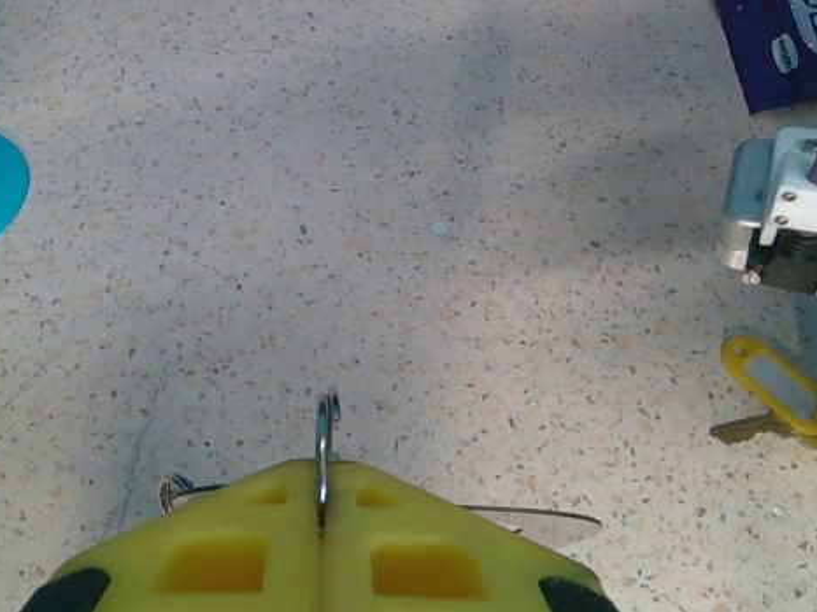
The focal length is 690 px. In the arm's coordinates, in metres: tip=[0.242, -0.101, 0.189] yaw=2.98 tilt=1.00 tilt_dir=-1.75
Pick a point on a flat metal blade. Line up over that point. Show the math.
Flat metal blade: pixel (533, 514)
Spot straight below the gripper: (309, 589)
Offset right in the picture ≈ 0.086 m
Offset up in the picture ≈ 0.027 m
Picture right, in the arm's axes = (cos(yaw), sin(yaw)) = (cos(2.98), sin(2.98)) = (-0.987, 0.161)
Picture up, in the arm's axes = (-sin(yaw), cos(yaw)) = (-0.161, -0.987)
Move = offset right × picture right + offset up × picture up = 0.086 × (-0.987, 0.161) + 0.027 × (-0.161, -0.987) = (-0.089, -0.013) m
New position = tip + move = (0.242, -0.101) + (-0.089, -0.013) = (0.153, -0.114) m
Distance to move = √((-0.089)² + (-0.013)²) = 0.090 m
Already lined up (within 0.02 m)? 0.090 ≥ 0.02, so no
